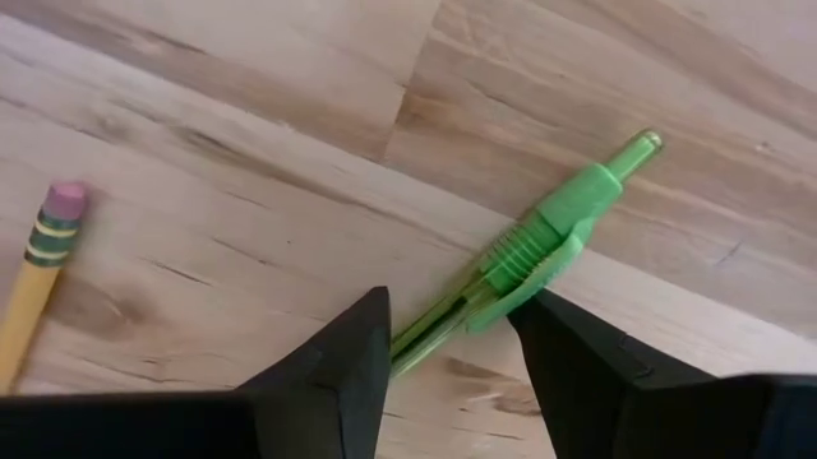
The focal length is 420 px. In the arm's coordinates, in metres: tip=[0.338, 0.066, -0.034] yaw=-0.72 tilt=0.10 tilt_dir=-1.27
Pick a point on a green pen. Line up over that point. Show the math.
Green pen: pixel (530, 242)
Where the gripper would land: (456, 299)
Error right in the picture ≈ 0.008 m
Error up in the picture ≈ 0.027 m
Picture right, in the arm's axes = (cos(yaw), sin(yaw)) = (cos(-0.72), sin(-0.72)) = (0.752, -0.659)
Picture up, in the arm's axes = (-sin(yaw), cos(yaw)) = (0.659, 0.752)
Move = error right × picture right + error up × picture up = 0.008 × (0.752, -0.659) + 0.027 × (0.659, 0.752) = (0.024, 0.015) m
Goal = tip + move = (0.338, 0.066) + (0.024, 0.015) = (0.362, 0.081) m
Length of the move = √(0.024² + 0.015²) = 0.028 m
Lined up before moving (within 0.02 m)? 0.028 ≥ 0.02, so no
